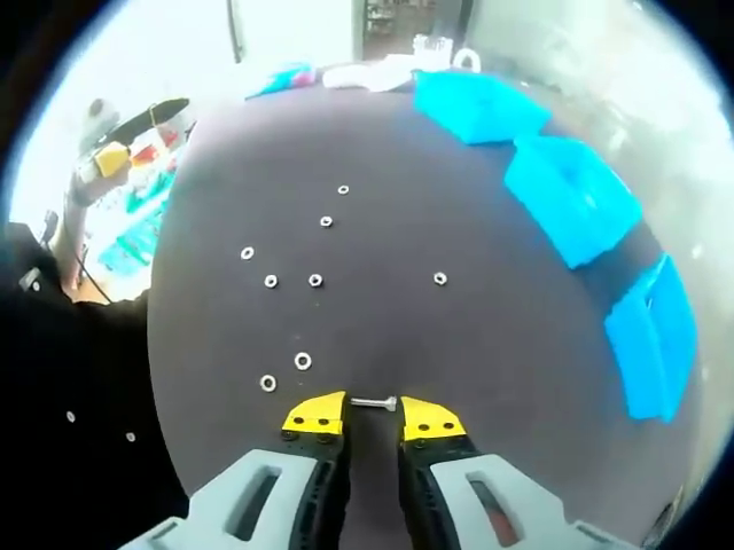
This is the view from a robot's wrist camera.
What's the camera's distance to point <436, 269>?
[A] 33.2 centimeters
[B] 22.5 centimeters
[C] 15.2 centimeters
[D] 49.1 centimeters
C
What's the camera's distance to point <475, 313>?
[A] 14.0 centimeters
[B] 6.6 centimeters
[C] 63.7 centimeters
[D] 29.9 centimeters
A
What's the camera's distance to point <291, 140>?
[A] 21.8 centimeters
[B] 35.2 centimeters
A
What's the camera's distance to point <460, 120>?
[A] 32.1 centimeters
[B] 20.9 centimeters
B
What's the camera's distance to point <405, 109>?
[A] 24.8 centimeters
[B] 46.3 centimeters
A
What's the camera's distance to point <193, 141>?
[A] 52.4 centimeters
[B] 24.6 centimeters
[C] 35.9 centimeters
B
